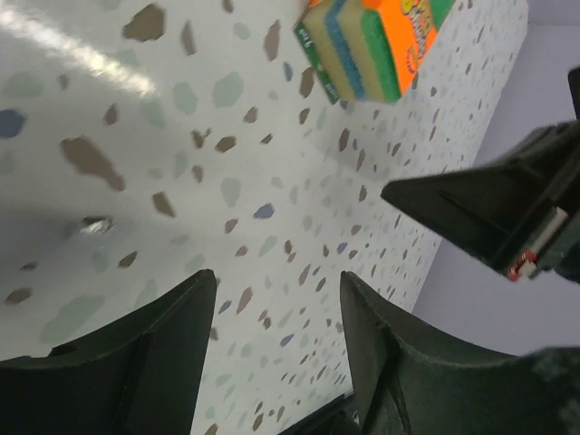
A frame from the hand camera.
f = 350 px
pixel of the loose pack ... (372, 45)
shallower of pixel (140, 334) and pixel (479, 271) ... pixel (140, 334)
